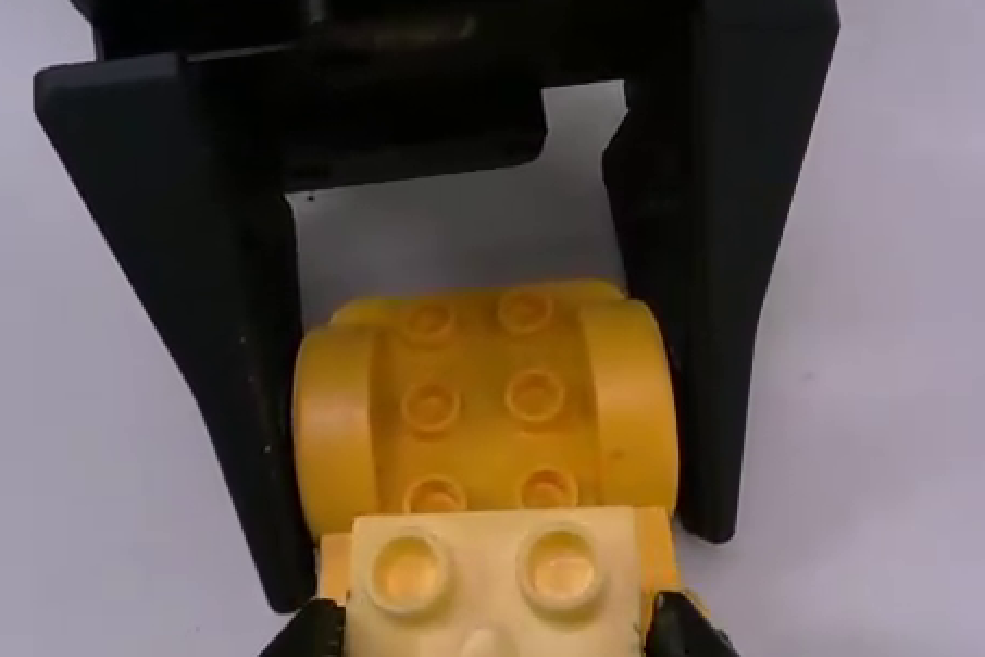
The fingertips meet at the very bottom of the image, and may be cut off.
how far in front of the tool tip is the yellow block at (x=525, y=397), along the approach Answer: 4.1 centimetres.
